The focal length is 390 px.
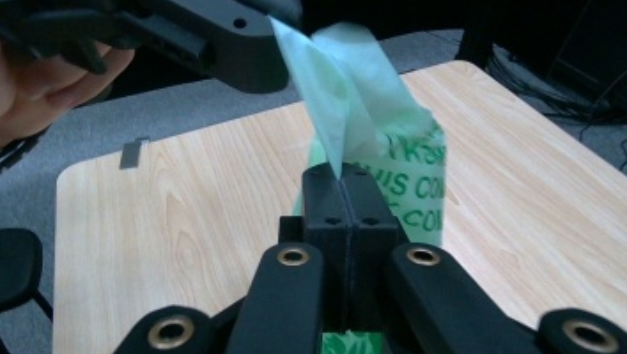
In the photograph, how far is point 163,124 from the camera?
1.466 m

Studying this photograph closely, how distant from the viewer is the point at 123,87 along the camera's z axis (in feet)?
4.124

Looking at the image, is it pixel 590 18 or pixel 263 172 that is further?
pixel 590 18

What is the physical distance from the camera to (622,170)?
1.302m

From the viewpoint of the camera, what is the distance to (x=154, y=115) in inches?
59.30

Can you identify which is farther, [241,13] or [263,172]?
[263,172]

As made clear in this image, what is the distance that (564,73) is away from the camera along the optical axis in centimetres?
148.5

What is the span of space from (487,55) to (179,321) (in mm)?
1645

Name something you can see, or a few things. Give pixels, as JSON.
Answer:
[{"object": "bag", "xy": [363, 91]}]

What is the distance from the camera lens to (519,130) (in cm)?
49.7

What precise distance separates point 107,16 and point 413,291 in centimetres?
9.8

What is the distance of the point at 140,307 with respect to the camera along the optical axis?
334 mm

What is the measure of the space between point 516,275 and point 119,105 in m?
1.602

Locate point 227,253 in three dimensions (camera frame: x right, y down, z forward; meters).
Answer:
(-0.084, 0.075, 0.372)

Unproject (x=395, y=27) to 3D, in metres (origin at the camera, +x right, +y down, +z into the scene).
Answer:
(0.324, -0.592, 1.540)

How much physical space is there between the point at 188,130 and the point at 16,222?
62.8 centimetres

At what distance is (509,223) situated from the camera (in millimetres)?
399
